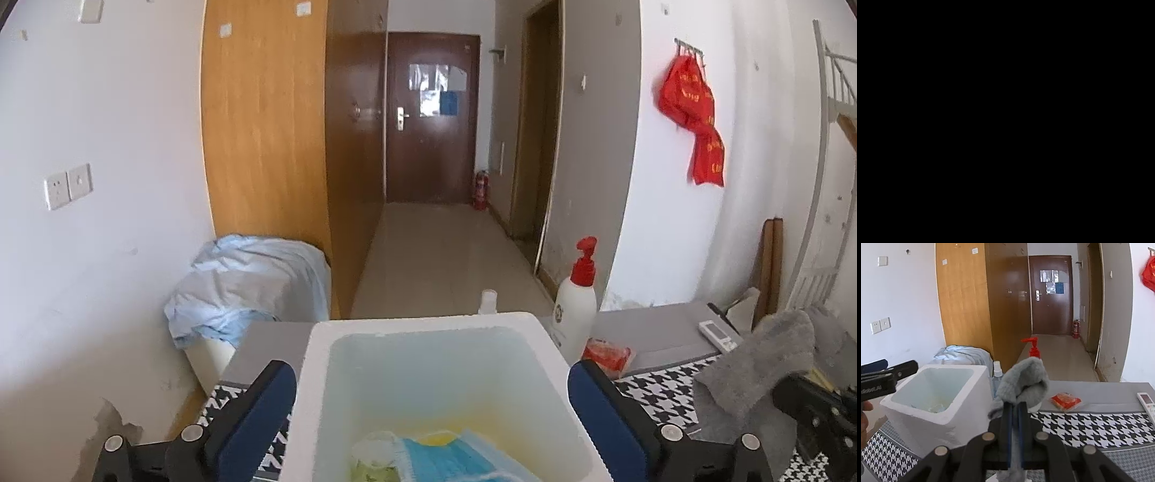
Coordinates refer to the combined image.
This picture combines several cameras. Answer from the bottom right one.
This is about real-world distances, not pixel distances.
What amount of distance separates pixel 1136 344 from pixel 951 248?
77.09 inches

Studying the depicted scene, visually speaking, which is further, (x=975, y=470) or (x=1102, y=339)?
(x=1102, y=339)

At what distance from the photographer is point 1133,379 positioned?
1.10 m

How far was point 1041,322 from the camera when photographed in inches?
145.37

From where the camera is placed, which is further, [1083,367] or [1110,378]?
[1083,367]

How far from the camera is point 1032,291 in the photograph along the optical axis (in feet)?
11.24

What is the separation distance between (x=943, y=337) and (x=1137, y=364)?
2.00 meters

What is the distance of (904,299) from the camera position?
102.8cm

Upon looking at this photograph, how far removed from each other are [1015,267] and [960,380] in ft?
7.85

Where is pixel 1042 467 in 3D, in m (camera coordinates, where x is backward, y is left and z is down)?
(-0.062, -0.016, 0.051)

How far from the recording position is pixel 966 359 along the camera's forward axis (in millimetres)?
1360

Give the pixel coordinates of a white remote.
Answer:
(1153,411)

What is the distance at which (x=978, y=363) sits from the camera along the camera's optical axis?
137.7 centimetres

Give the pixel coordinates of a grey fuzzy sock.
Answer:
(1024, 381)

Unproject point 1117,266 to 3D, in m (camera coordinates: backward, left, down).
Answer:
(-0.997, -1.054, -0.952)

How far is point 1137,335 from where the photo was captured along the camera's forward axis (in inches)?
37.25

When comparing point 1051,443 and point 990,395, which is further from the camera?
point 990,395

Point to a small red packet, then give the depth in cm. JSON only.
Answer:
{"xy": [1066, 399], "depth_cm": 39.7}

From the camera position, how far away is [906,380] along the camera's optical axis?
0.29 meters

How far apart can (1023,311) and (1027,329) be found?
1.634 feet
